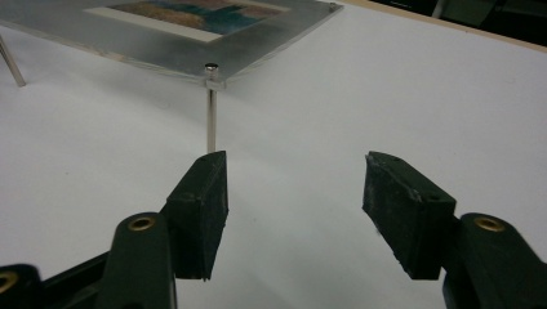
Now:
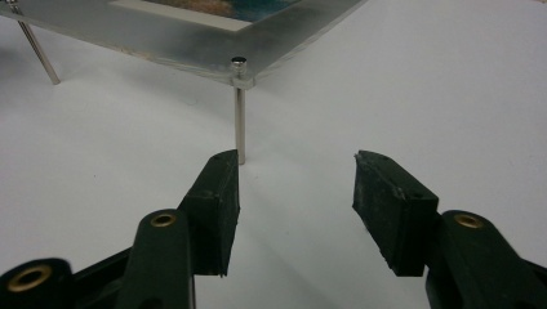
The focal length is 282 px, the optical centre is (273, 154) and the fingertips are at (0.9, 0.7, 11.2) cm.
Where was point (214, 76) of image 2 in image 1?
[190, 78]
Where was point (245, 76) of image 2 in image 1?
[218, 79]
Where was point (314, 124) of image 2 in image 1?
[280, 127]
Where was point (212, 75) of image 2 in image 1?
[187, 77]
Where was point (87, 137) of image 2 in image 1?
[57, 137]
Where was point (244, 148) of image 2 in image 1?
[214, 148]
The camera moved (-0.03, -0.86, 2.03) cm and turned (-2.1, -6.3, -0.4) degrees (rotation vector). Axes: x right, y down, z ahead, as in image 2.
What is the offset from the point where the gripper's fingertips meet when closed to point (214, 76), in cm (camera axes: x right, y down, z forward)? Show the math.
Match in image 1: (190, 78)
Lens distortion: small
With the camera's turn undone = (190, 78) rotated by (2.1, 6.3, 0.4) degrees = (223, 68)
Shift in x = 223 - 214 = 9 px, too small to triangulate
Depth by eye ≈ 14.4 cm
Right of the camera = (x - centre x) * depth / focal length = (214 - 273) * 14.4 / 282 = -3.0 cm
Down from the camera = (y - centre y) * depth / focal length = (76 - 154) * 14.4 / 282 = -4.0 cm
Offset = (right, down, depth) - fingertips = (-3.0, -4.0, 14.4) - (0.9, 0.7, 11.2) = (-3.9, -4.7, 3.2) cm
Would closing now pinch that exact spot? no
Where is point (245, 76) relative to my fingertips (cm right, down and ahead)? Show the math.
Match in image 1: (218, 79)
Lens distortion: small
With the camera's turn undone = (218, 79) rotated by (2.1, 6.3, 0.4) degrees = (250, 69)
Shift in y = 69 - 76 = -7 px, too small to triangulate
Depth by eye ≈ 14.0 cm
Right of the camera = (x - centre x) * depth / focal length = (245 - 273) * 14.0 / 282 = -1.4 cm
Down from the camera = (y - centre y) * depth / focal length = (76 - 154) * 14.0 / 282 = -3.9 cm
Offset = (right, down, depth) - fingertips = (-1.4, -3.9, 14.0) - (0.9, 0.7, 11.2) = (-2.3, -4.6, 2.8) cm
Would closing now pinch that exact spot? no
